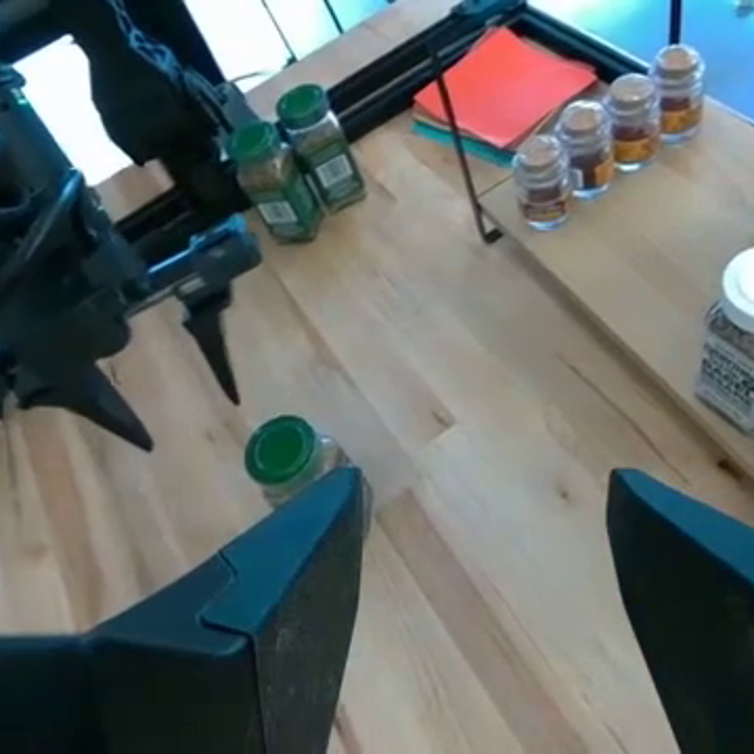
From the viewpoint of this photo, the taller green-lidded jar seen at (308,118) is twenty-two inches away.
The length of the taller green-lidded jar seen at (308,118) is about four inches.
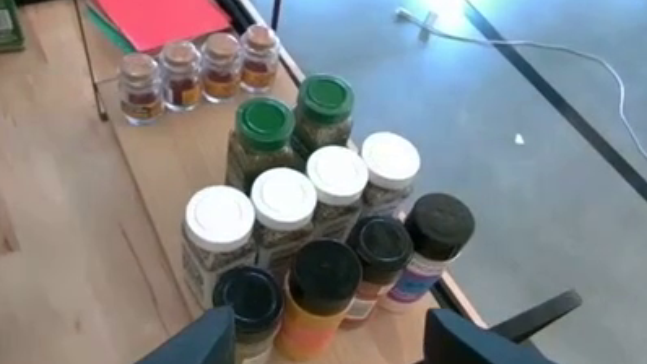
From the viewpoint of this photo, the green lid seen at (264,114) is fifteen inches away.
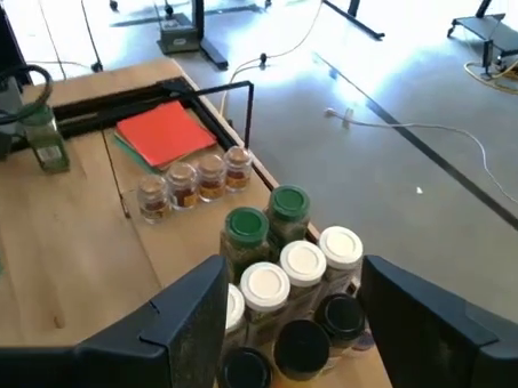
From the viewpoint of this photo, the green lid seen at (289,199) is sixteen inches away.
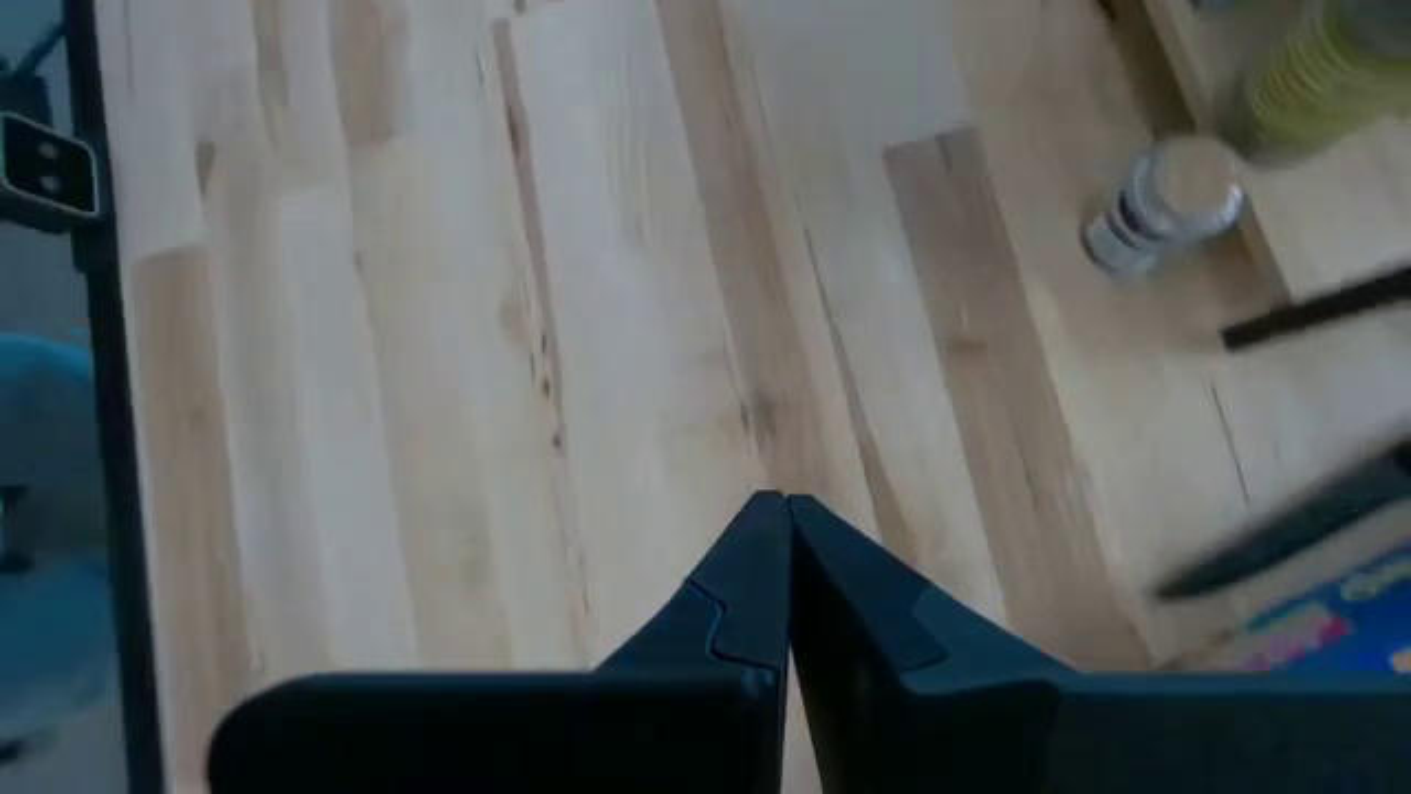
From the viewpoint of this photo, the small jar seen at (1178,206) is ten inches away.
